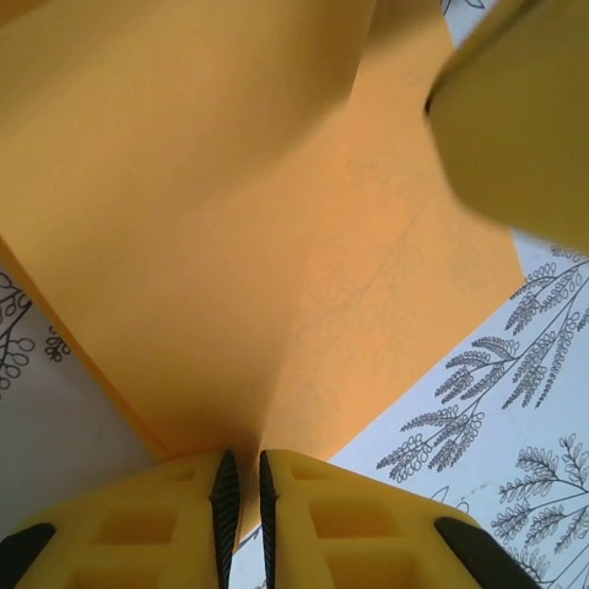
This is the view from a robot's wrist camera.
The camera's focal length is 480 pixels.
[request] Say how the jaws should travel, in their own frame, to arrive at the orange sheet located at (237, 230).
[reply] left 0.1 cm, up 4.5 cm, forward 1.3 cm
